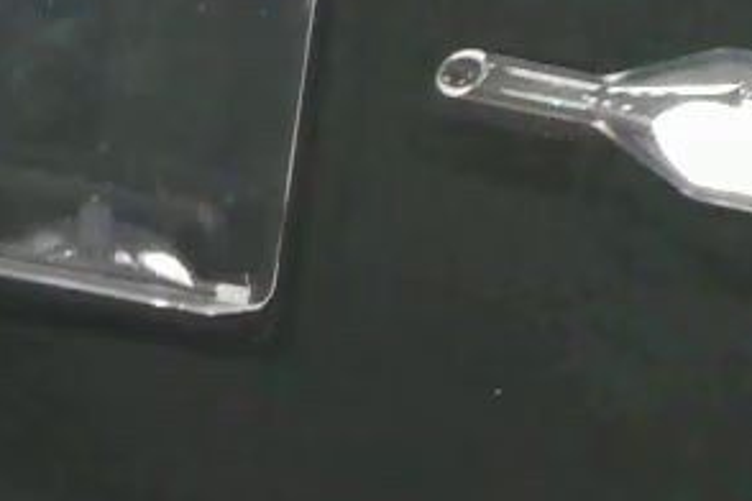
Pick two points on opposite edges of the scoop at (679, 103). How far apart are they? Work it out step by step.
True size: about 2.9 cm
Edge pixels: (665, 179), (690, 53)
Apparent size = sqrt((690 - 665)^2 + (179 - 53)^2) = 128 px
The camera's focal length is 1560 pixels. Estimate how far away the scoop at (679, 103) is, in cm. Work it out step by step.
Depth = focal length * true size / apparent size = 1560 * 2.9 / 128 = 35.3 cm
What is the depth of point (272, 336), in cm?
33.8
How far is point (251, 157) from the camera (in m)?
0.35
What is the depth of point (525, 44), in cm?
37.2
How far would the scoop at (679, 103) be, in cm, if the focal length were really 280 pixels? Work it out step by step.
Depth = focal length * true size / apparent size = 280 * 2.9 / 128 = 6.3 cm
